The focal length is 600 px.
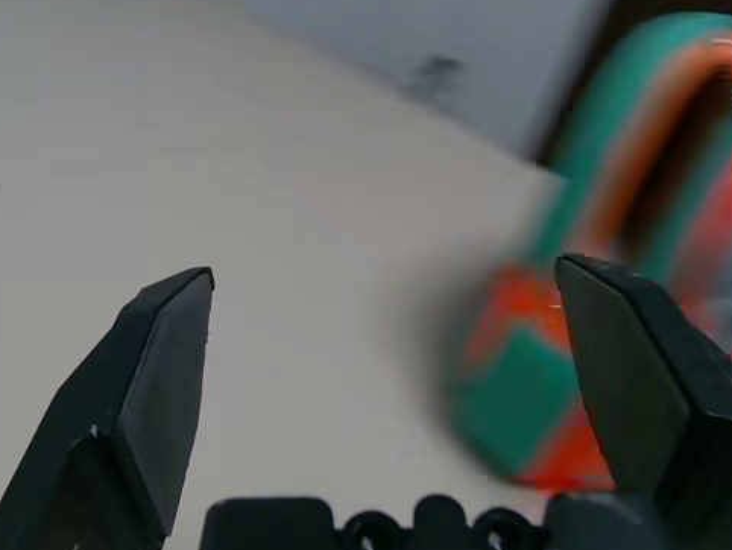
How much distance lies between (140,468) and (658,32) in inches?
11.94

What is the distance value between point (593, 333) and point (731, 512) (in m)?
0.04

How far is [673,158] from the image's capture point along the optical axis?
0.899ft

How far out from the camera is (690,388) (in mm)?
79

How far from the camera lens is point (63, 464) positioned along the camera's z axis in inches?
2.82

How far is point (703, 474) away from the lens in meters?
0.08

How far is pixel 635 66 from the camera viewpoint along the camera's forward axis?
0.929 feet

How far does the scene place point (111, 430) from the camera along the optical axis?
76 millimetres

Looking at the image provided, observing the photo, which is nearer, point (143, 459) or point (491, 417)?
point (143, 459)

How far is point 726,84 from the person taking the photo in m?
0.26

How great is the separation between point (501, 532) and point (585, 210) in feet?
0.82

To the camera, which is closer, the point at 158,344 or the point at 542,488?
the point at 158,344

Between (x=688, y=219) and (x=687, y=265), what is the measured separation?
0.02 m

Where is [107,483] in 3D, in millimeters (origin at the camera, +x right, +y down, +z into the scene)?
(-35, 28, 79)

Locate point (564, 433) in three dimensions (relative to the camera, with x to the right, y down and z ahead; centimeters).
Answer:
(9.5, 7.6, 29.4)

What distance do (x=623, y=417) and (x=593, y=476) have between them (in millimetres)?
240

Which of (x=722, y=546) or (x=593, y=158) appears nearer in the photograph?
(x=722, y=546)

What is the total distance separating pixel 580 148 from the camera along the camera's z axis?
29.2cm

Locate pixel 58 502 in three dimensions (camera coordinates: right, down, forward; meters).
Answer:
(-0.037, 0.027, 0.070)

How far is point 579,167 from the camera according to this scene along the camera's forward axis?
0.29 meters
